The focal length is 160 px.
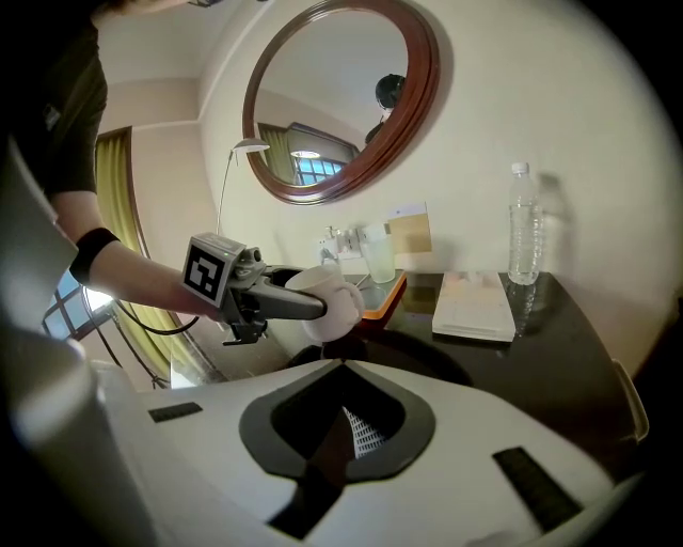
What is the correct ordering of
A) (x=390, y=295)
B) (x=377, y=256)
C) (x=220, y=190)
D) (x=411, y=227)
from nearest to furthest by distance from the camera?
(x=390, y=295) → (x=377, y=256) → (x=411, y=227) → (x=220, y=190)

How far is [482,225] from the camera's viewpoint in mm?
276

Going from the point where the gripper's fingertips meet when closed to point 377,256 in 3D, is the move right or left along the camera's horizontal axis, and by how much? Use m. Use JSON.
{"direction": "right", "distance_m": 0.075}

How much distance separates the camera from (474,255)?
1.017 ft

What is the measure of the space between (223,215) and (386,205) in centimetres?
120.6

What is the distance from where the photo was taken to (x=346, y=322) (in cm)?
19.8

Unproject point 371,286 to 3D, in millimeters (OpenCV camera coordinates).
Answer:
(61, 21, 357)

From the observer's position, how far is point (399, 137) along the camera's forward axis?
27.4 centimetres

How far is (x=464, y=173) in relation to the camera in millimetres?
256

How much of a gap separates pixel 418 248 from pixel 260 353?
16.48 inches

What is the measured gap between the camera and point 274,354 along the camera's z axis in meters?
0.252

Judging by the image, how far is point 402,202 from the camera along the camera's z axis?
358mm

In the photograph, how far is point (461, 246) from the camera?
0.320 meters

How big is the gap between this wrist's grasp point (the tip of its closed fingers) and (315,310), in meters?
0.076

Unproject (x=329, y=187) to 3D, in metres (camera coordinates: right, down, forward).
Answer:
(-0.045, -0.258, 0.427)

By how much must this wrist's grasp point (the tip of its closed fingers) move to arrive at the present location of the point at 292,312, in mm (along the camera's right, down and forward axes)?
(-50, -14, 65)

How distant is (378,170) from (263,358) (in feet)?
1.521

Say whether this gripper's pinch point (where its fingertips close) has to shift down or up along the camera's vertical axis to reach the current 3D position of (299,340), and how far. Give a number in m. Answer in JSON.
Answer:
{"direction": "down", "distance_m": 0.061}

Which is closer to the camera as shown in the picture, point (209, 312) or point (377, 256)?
point (209, 312)

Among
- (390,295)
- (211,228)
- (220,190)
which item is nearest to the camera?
(390,295)

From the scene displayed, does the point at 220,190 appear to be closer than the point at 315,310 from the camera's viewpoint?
No

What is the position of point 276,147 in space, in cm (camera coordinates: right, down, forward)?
(-25.8, -49.2, 49.1)

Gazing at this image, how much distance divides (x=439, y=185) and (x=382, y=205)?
0.474 feet

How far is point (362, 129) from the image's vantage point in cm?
31.7

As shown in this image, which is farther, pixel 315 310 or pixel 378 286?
pixel 378 286

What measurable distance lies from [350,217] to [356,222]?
0.026m

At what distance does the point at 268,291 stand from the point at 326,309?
68 millimetres
